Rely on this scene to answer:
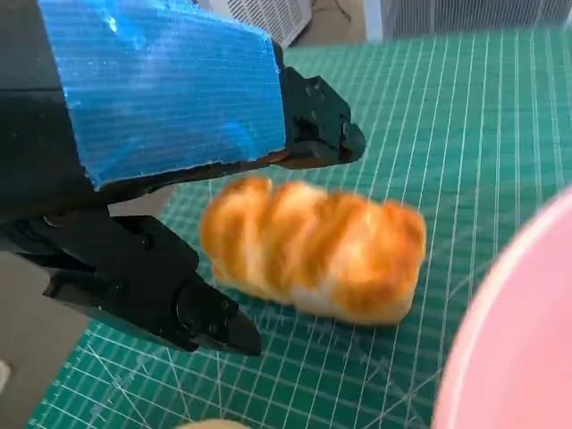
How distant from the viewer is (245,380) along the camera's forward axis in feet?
0.526

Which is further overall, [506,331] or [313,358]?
[313,358]

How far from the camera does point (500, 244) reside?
0.163 metres

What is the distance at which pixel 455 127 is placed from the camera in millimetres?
214

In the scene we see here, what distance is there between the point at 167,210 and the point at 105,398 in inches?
4.75

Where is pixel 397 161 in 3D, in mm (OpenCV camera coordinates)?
(68, -33, 212)

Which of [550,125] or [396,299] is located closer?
[396,299]

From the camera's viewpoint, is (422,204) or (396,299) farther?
(422,204)

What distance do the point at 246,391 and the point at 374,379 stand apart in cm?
5.7

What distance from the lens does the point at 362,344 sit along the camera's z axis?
0.507 ft

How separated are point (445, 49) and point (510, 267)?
254 mm

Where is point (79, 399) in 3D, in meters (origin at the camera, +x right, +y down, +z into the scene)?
(-0.106, 0.095, 0.179)

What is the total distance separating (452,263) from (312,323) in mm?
72

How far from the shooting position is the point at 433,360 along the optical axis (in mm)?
142

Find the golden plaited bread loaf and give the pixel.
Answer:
(312, 248)

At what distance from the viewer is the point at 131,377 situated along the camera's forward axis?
178 mm

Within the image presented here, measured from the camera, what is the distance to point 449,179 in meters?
0.193

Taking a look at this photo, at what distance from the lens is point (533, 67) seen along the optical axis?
0.737 ft
